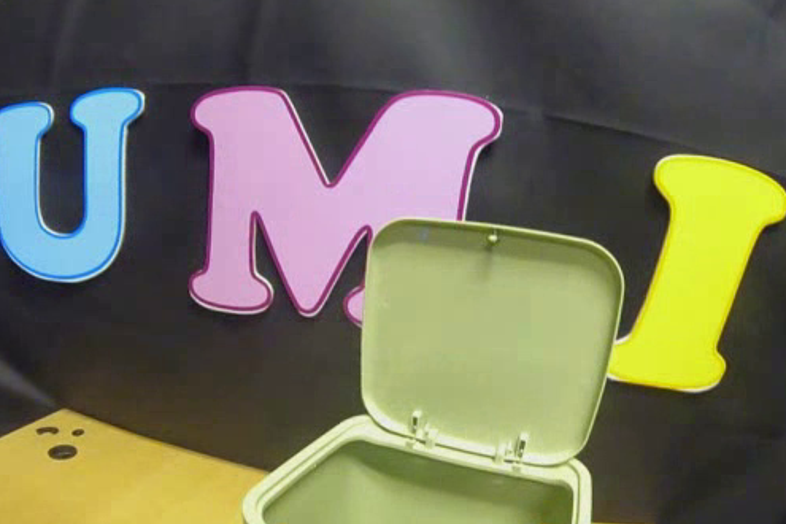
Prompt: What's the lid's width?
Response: About 194 mm

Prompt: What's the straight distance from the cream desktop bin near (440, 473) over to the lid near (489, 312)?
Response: About 166 mm

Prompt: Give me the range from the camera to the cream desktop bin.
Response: About 418 mm

